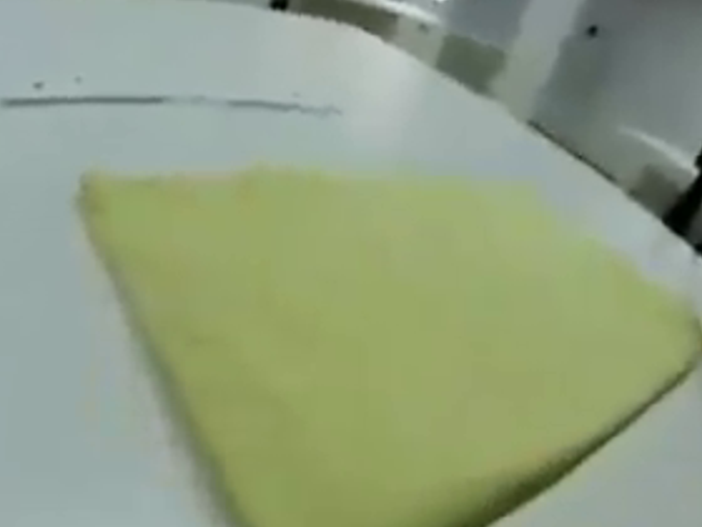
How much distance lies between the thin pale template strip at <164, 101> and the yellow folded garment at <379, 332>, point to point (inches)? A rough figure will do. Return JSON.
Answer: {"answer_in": 11}
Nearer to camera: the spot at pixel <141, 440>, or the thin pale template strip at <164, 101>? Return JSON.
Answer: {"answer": "spot at pixel <141, 440>"}
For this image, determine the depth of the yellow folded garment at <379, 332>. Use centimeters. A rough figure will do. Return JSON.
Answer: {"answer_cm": 22}
